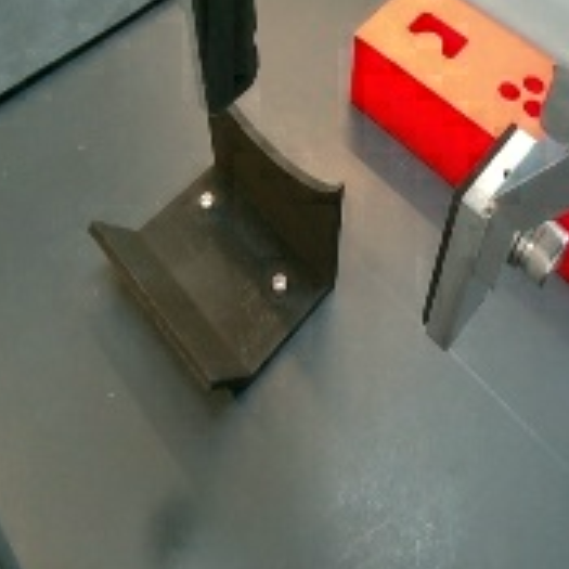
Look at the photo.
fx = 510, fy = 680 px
deeper of the surface at (287, 112) and the fixture at (222, 274): surface at (287, 112)
range to the surface at (356, 212) (cm): 37.3
the surface at (460, 538) z distance from camera (cm): 27.2
depth reading for the surface at (359, 134) (cm): 40.7
the surface at (238, 196) distance to camera (cm): 37.1
d(the fixture at (222, 274), the surface at (359, 134)) (cm): 14.8
